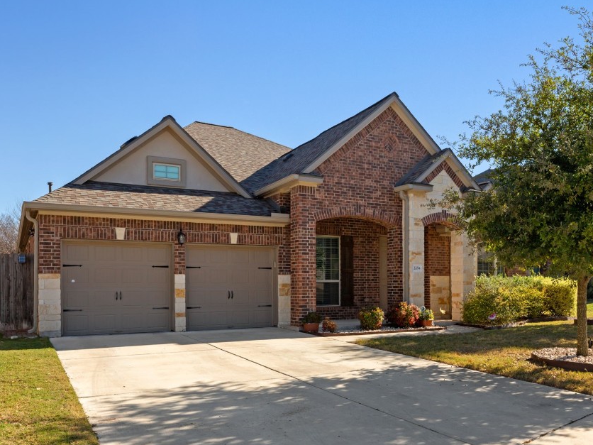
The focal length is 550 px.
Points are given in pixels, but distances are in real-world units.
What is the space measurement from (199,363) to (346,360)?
8.47 feet

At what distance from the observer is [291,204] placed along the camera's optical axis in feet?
50.0

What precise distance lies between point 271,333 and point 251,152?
8907 mm

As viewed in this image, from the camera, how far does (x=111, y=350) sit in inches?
423

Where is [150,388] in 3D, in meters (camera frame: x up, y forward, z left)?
(-2.24, 7.49, 1.96)

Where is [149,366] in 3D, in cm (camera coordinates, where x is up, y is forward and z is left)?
(-236, 912, 241)

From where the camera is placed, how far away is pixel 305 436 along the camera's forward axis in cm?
538

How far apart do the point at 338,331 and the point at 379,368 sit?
5.26 meters

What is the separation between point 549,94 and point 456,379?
16.5 feet

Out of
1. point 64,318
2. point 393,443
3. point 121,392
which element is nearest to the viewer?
point 393,443

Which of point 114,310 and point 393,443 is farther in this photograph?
point 114,310

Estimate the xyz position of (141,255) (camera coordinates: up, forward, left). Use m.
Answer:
(-0.83, 13.80, 3.85)

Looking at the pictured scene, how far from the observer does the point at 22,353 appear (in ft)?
33.6

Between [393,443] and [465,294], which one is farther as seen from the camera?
[465,294]

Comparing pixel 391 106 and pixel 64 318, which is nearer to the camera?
pixel 64 318

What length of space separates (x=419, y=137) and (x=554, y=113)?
7.83 metres

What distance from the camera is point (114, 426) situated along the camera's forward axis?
5.73 meters

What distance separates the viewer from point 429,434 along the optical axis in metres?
5.43

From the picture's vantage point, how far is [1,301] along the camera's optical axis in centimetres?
1371

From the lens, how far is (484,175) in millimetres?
10147

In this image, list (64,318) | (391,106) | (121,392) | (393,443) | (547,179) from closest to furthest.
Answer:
(393,443) < (121,392) < (547,179) < (64,318) < (391,106)

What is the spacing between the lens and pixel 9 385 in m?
7.51

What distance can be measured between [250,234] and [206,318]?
247 cm
